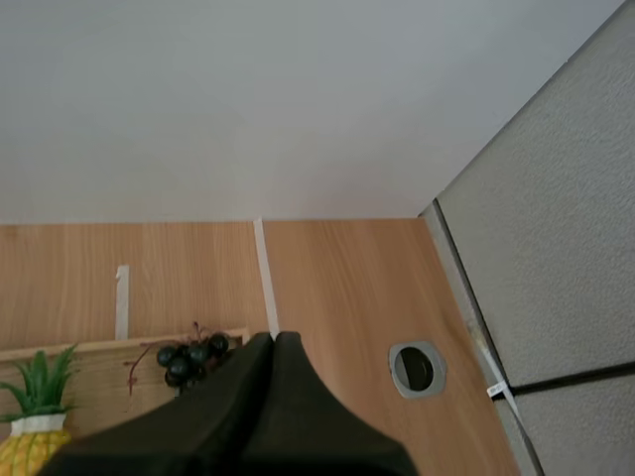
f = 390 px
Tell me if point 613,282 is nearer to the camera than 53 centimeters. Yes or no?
Yes.
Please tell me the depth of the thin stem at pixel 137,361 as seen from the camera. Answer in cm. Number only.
38.8
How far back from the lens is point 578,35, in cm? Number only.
34.6
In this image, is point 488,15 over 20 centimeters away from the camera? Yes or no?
Yes.
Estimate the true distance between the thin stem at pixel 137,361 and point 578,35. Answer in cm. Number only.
52.4
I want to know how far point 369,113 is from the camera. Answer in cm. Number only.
38.6
